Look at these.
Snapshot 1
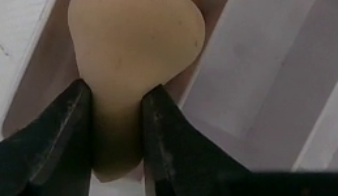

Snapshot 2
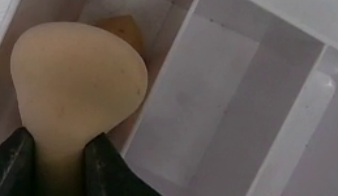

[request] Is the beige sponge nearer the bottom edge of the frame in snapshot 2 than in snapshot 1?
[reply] Yes
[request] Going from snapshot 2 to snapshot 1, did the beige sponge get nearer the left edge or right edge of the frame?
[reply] Right edge
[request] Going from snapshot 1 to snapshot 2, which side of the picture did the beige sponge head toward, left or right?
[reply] Left
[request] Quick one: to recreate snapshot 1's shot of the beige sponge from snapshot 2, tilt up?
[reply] No
